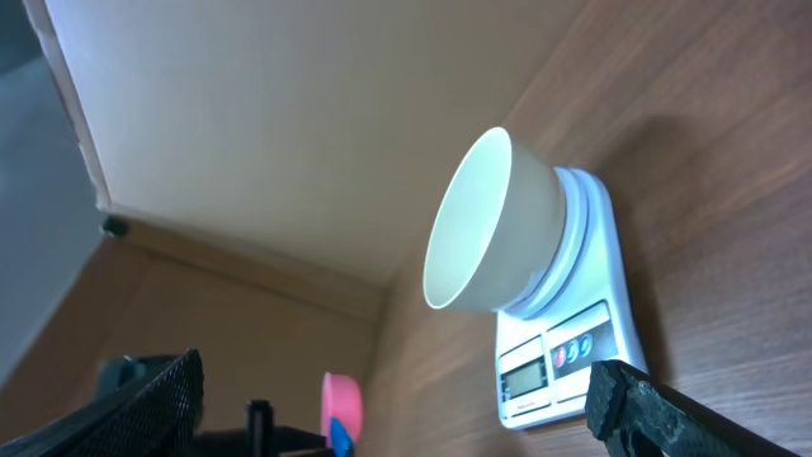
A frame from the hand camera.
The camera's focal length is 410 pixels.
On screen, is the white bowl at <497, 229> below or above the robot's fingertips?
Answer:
Above
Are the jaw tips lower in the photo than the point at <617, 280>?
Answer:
Yes
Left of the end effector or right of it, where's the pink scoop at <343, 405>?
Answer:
Left
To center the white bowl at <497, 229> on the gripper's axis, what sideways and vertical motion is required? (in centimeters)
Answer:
6.5cm right, then 4.7cm down
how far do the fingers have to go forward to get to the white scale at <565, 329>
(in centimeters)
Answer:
Approximately 17.4cm
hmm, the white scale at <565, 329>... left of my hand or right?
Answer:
Right
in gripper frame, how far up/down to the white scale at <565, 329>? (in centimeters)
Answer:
12.3cm down
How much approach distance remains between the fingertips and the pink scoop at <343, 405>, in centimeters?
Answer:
Approximately 21.9cm
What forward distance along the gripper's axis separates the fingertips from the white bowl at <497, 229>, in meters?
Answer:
Approximately 0.186m
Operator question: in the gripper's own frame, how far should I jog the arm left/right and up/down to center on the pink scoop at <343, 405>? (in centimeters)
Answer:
5.8cm left, then 25.1cm down
